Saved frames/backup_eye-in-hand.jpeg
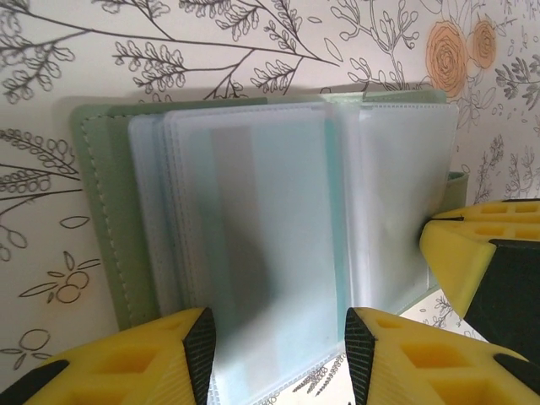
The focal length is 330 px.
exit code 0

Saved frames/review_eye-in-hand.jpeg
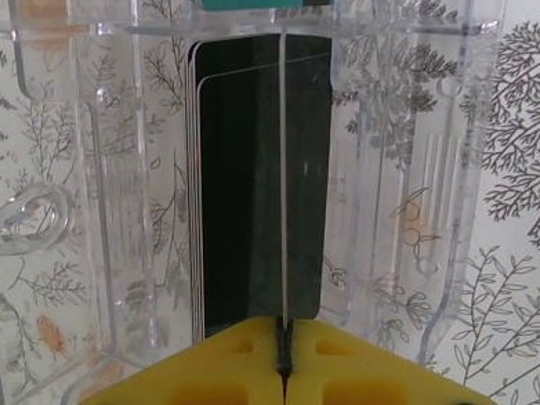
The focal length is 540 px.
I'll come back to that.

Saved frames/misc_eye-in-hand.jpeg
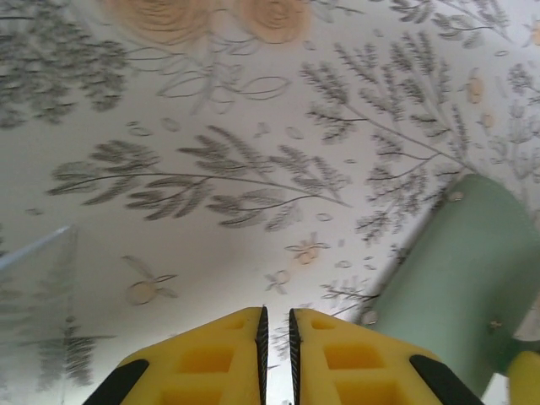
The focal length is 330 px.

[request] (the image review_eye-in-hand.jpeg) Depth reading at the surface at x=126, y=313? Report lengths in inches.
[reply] 10.4 in
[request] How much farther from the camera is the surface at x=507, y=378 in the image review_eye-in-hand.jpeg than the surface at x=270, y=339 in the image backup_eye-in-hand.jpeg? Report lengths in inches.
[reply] 3.1 in
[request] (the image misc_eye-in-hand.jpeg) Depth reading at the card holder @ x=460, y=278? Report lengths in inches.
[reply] 6.2 in
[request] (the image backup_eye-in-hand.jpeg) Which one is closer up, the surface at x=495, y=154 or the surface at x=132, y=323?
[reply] The surface at x=132, y=323
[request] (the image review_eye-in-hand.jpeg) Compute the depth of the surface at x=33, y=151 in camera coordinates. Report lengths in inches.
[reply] 10.0 in
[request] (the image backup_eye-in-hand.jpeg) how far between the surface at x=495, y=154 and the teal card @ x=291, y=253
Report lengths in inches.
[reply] 6.9 in
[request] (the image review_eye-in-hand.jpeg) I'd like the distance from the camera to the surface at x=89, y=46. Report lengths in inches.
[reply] 8.6 in
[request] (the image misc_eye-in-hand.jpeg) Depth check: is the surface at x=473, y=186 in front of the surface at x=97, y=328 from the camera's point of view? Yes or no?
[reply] No
